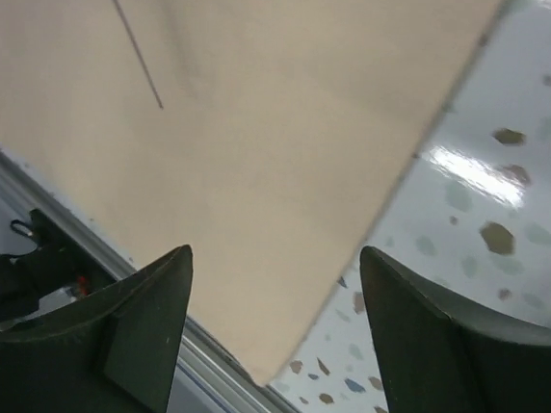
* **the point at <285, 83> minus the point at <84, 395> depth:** 18 cm
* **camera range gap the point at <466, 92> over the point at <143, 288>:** 10 cm
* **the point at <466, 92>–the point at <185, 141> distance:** 22 cm
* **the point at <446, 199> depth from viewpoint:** 22 cm
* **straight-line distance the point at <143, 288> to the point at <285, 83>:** 19 cm
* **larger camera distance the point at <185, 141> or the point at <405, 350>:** The point at <185, 141>
